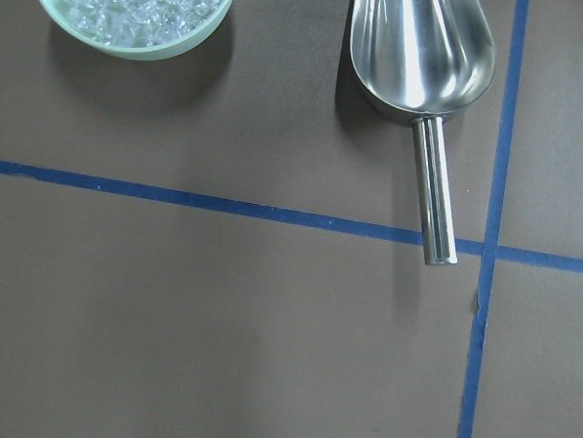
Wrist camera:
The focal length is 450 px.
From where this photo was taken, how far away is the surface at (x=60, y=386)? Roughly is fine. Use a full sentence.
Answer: From where the picture was taken, the surface at (x=60, y=386) is about 12 inches away.
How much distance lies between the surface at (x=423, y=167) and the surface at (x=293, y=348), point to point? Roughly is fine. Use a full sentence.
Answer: In the real scene, the surface at (x=423, y=167) and the surface at (x=293, y=348) are separated by 6 inches, point to point.
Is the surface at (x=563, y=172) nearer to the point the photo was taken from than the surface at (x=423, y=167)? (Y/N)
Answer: N
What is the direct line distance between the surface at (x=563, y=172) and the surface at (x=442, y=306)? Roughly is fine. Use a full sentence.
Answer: Between the surface at (x=563, y=172) and the surface at (x=442, y=306), the distance is 5 inches.
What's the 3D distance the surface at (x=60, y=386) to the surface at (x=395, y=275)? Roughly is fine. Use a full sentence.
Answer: Between the surface at (x=60, y=386) and the surface at (x=395, y=275), the distance is 10 inches.
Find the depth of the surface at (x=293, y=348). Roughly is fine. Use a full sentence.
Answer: The camera sees the surface at (x=293, y=348) at a depth of 13 inches.
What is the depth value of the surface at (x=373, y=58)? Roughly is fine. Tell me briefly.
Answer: The depth of the surface at (x=373, y=58) is 12 inches.
